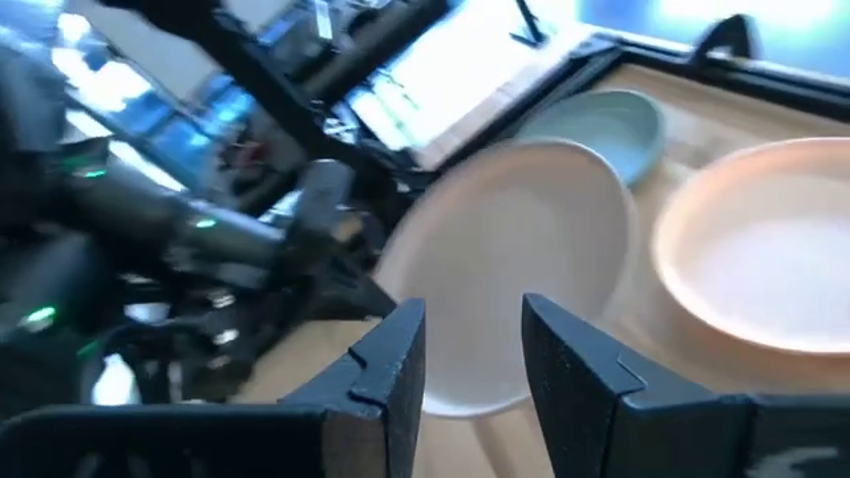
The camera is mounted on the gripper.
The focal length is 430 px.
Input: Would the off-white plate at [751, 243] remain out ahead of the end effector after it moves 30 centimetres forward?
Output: No.
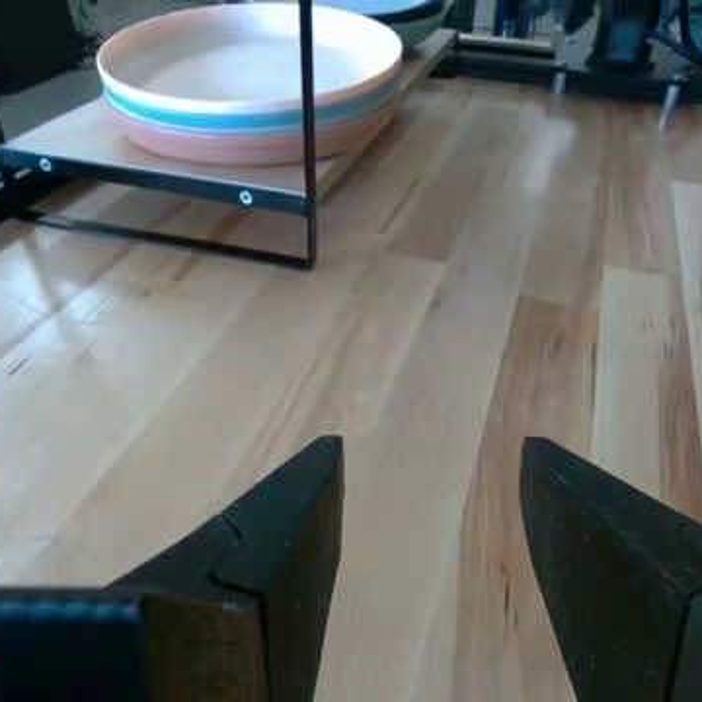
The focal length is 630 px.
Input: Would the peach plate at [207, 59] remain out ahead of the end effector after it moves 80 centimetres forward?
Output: No.
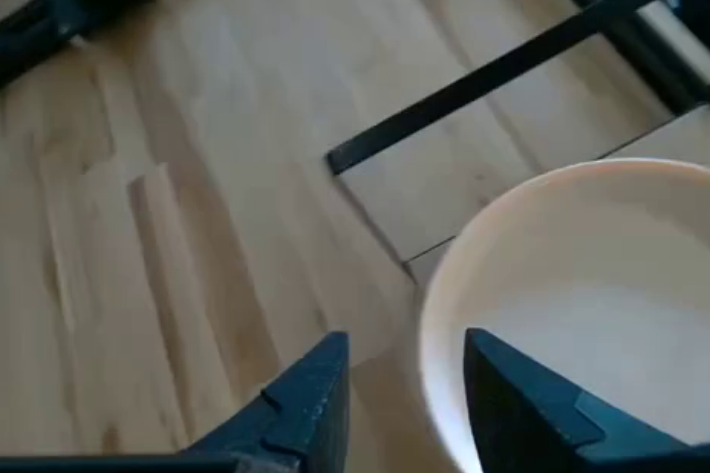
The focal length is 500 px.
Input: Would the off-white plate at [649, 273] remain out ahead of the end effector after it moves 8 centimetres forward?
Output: Yes.
